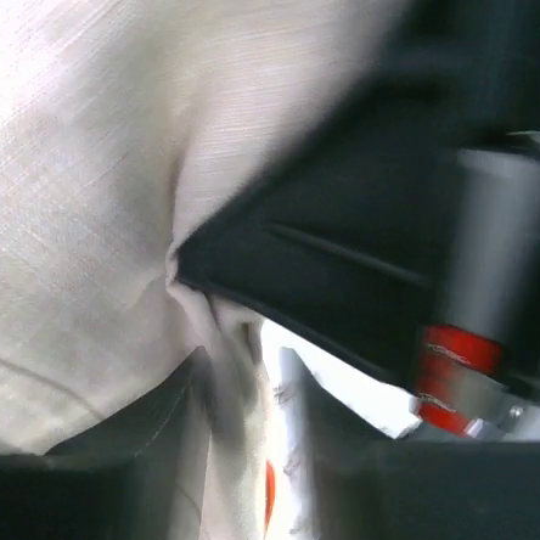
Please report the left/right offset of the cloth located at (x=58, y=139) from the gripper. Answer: 4.9 centimeters to the left.
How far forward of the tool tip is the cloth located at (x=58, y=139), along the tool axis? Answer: 3.2 centimeters.
